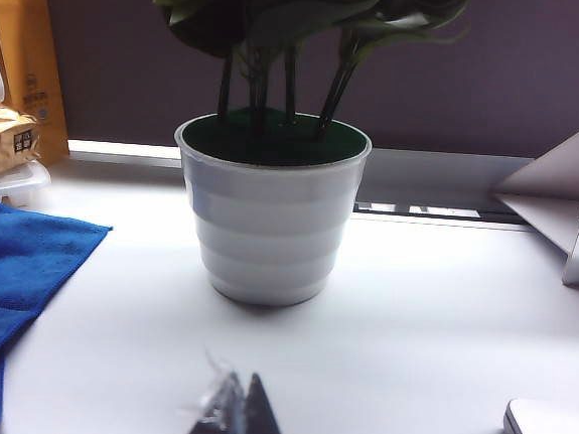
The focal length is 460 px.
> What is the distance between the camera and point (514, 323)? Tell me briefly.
The camera is 38.4 centimetres from point (514, 323).
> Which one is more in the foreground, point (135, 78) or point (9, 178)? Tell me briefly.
Point (9, 178) is nearer the lens.
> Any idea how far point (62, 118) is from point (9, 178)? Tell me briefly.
Best guess: 18.4 centimetres.
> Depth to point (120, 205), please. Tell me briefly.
54.9 centimetres.
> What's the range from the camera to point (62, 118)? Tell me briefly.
Looks like 66.6 centimetres.
